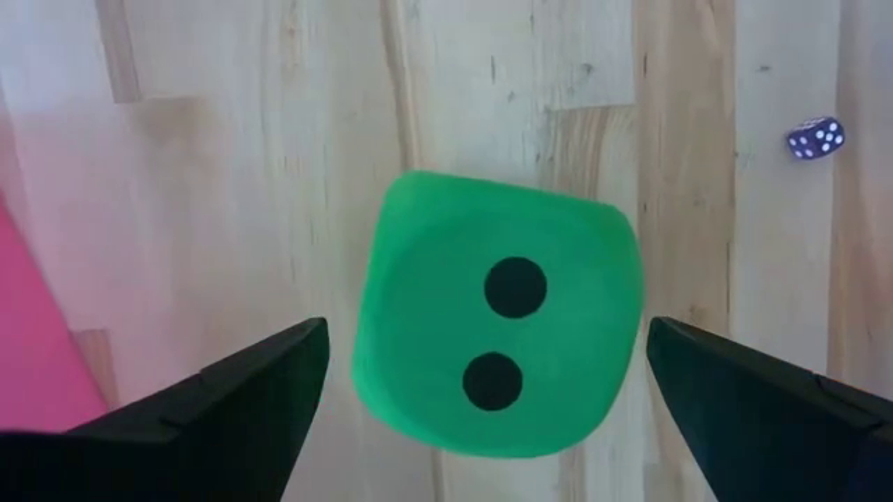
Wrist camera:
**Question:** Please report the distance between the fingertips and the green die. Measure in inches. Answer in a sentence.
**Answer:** Distance is 0.5 inches.

